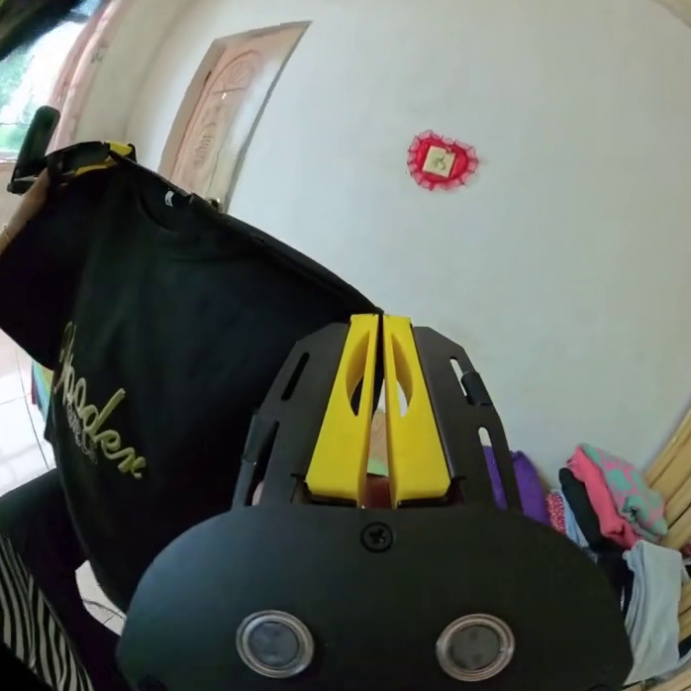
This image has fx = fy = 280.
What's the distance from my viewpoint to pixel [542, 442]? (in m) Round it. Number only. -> 0.91
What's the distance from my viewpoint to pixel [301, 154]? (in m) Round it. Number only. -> 1.06
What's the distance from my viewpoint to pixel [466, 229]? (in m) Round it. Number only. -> 0.86
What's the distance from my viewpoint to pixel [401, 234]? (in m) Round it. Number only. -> 0.97
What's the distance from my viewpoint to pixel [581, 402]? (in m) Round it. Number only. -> 0.80
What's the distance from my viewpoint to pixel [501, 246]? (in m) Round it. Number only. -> 0.82
